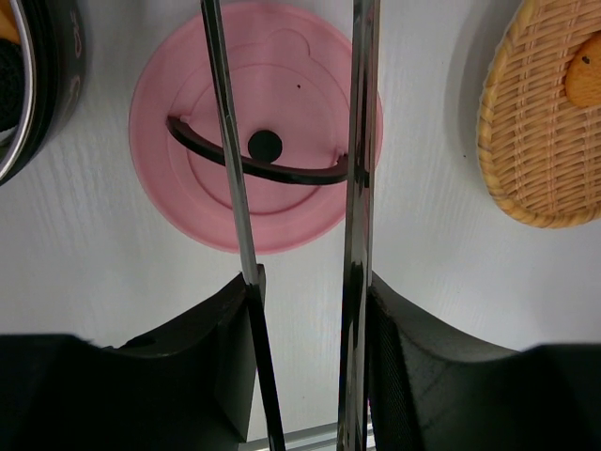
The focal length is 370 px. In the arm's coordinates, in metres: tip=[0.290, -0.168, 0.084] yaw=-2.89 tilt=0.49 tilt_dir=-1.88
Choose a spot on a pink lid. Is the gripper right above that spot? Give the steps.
Pink lid: pixel (252, 130)
Going straight down, the gripper lands at: (281, 219)
Gap right in the picture: about -0.012 m
Gap up in the picture: about 0.047 m
Picture right, in the arm's axes = (cos(yaw), sin(yaw)) = (cos(-2.89), sin(-2.89)) = (-0.969, -0.249)
Picture up, in the arm's axes = (-sin(yaw), cos(yaw)) = (0.249, -0.969)
Move = gap right * picture right + gap up * picture up = -0.012 * (-0.969, -0.249) + 0.047 * (0.249, -0.969) = (0.023, -0.043) m
Goal = tip + move = (0.290, -0.168) + (0.023, -0.043) = (0.313, -0.211) m
Distance to move = sqrt(0.023^2 + (-0.043)^2) = 0.049 m
Lined up (within 0.02 m)? 0.049 >= 0.02, so no
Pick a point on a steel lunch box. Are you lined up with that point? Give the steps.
Steel lunch box: pixel (33, 90)
Going straight down, the gripper lands at: (281, 219)
Gap right in the picture: about -0.078 m
Gap up in the picture: about 0.073 m
Picture right, in the arm's axes = (cos(yaw), sin(yaw)) = (cos(-2.89), sin(-2.89)) = (-0.969, -0.249)
Picture up, in the arm's axes = (-sin(yaw), cos(yaw)) = (0.249, -0.969)
Move = gap right * picture right + gap up * picture up = -0.078 * (-0.969, -0.249) + 0.073 * (0.249, -0.969) = (0.094, -0.051) m
Goal = tip + move = (0.290, -0.168) + (0.094, -0.051) = (0.384, -0.219) m
Distance to move = sqrt(0.094^2 + (-0.051)^2) = 0.107 m
Lined up (within 0.02 m)? 0.107 >= 0.02, so no
